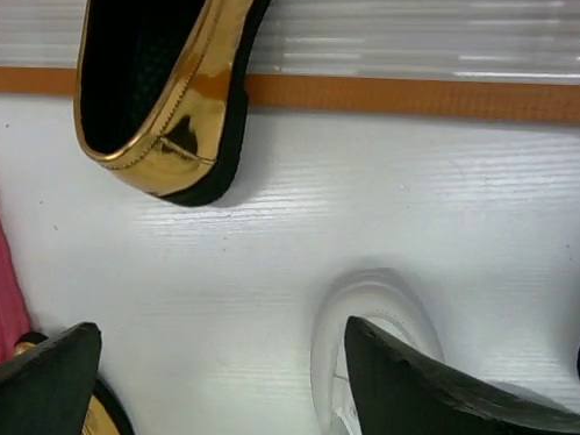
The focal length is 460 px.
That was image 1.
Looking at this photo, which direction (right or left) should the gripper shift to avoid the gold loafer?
right
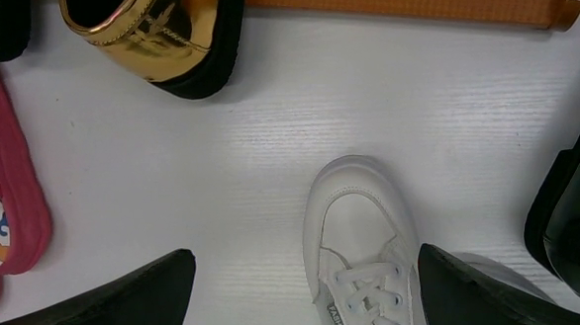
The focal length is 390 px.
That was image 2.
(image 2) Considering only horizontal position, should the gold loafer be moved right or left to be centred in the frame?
right
